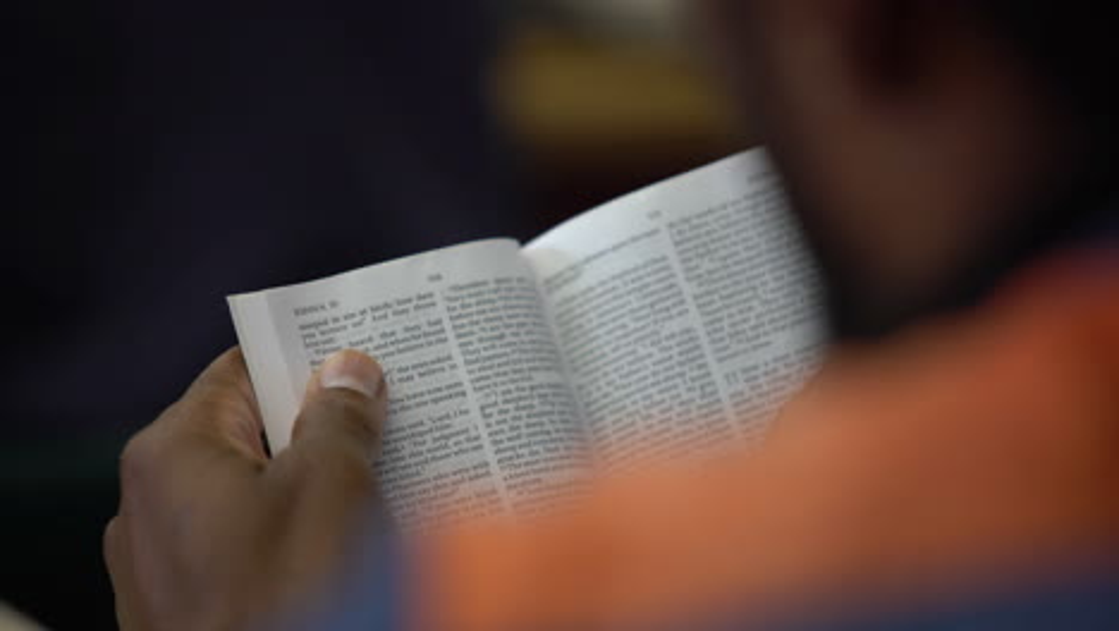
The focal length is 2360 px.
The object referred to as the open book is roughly 7.1in long.
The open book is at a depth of 29.8in.
